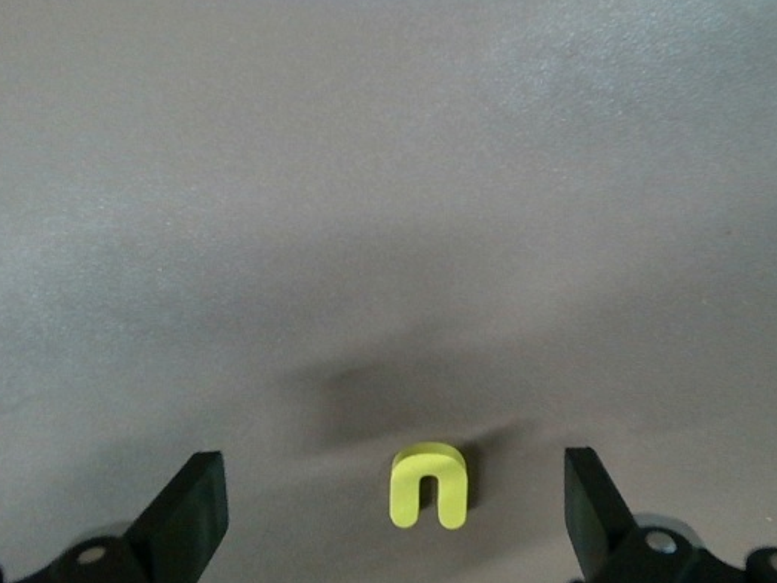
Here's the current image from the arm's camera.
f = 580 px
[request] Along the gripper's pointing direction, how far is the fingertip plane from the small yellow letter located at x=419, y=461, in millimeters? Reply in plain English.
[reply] The fingertips would draw even with the small yellow letter located at x=419, y=461 after a forward move of 7 millimeters.
